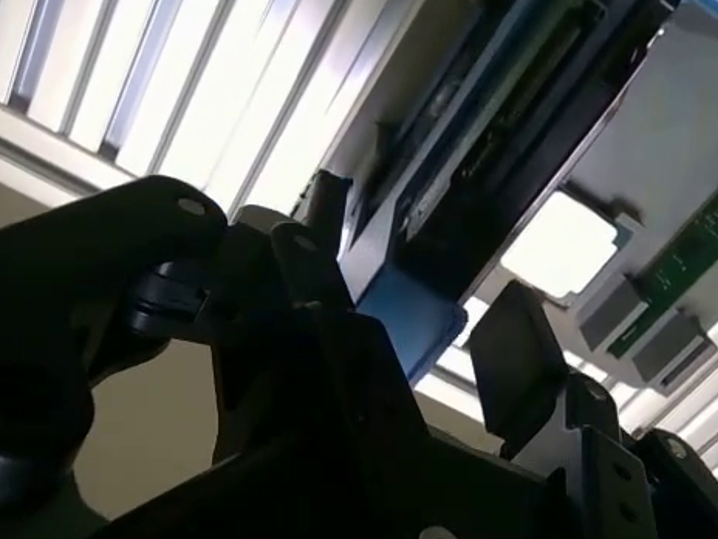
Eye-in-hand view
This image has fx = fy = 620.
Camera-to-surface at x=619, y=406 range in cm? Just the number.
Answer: 32.9
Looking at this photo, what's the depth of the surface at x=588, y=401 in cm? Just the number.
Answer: 11.4
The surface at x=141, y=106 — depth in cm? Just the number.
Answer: 27.0
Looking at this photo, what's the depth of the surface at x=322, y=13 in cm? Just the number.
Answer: 24.4
